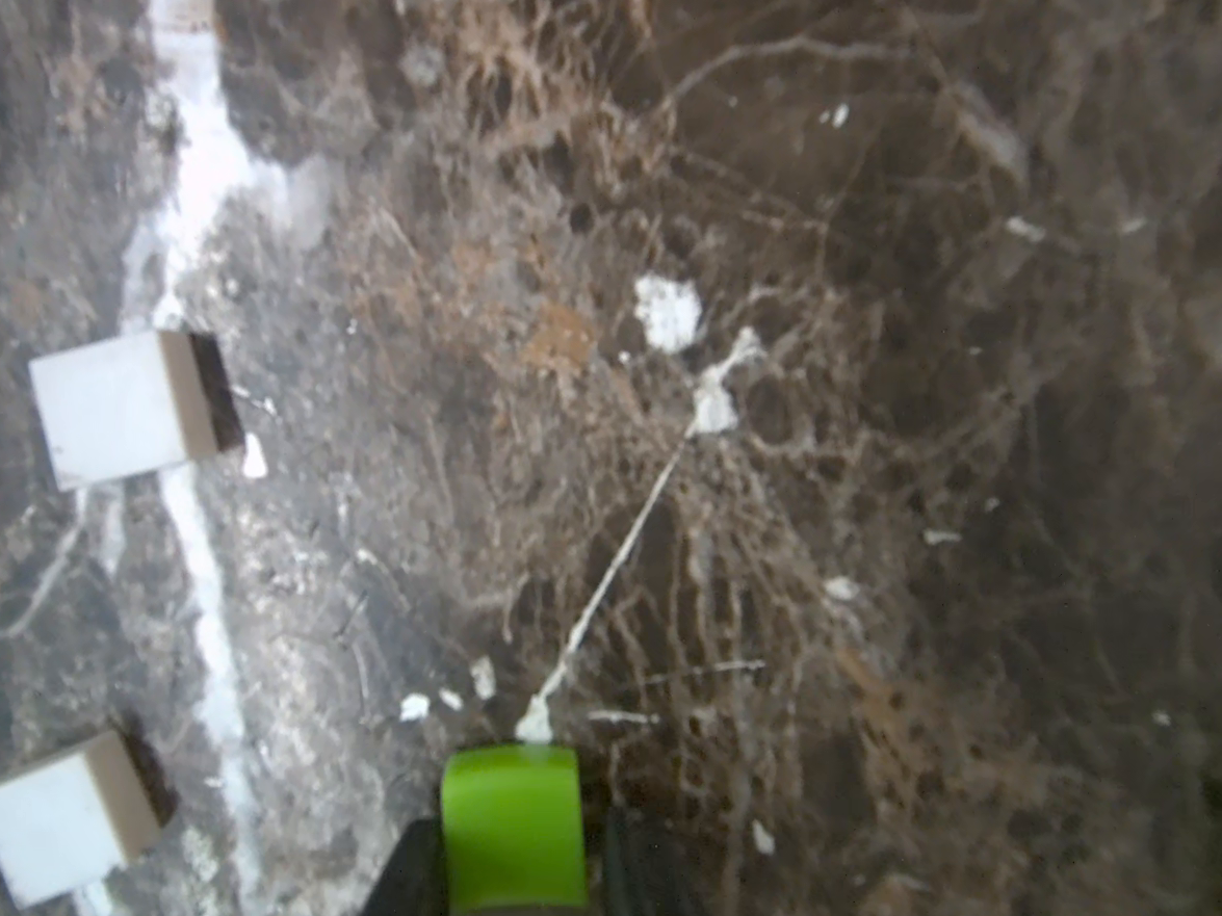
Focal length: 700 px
<question>Please report the distance between the lens and the dark marble table near (939, 373). Roughly is fine.</question>
<answer>Roughly 3 inches.</answer>
<question>Distance of the small green cap near (514, 828) from the lens? Roughly is fine.</question>
<answer>I'd estimate 4 inches.</answer>
